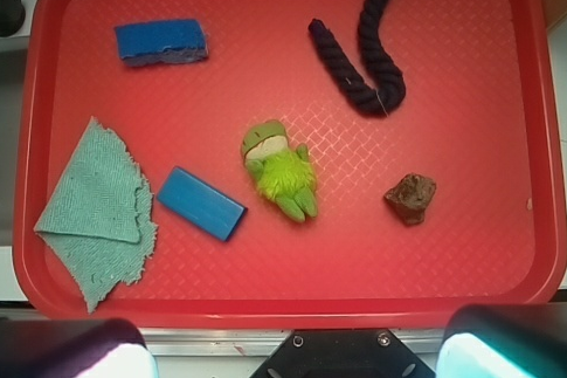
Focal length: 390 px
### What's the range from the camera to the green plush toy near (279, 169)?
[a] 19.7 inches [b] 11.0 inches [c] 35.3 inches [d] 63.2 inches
b

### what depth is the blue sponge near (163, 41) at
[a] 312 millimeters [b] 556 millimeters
a

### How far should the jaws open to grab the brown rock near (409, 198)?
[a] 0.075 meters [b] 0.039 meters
b

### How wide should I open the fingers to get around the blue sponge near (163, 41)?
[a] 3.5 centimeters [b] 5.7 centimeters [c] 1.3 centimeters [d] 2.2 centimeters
a

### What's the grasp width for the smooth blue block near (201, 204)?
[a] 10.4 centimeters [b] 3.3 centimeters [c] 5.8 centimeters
b

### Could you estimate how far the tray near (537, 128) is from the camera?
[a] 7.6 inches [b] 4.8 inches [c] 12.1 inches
c

